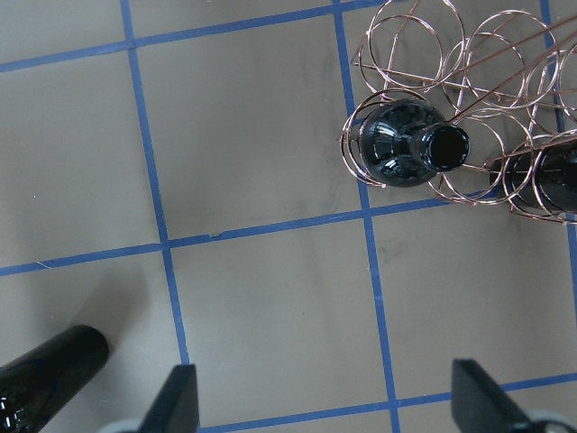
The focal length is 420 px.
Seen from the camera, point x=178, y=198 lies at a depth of 0.50 m.
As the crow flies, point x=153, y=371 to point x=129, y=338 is 0.05 m.
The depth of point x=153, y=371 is 0.51 m.
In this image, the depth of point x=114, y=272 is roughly 0.51 m.
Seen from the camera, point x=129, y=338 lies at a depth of 0.51 m.
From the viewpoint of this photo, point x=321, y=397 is 0.51 m away.
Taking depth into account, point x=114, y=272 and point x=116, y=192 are 0.10 m apart.
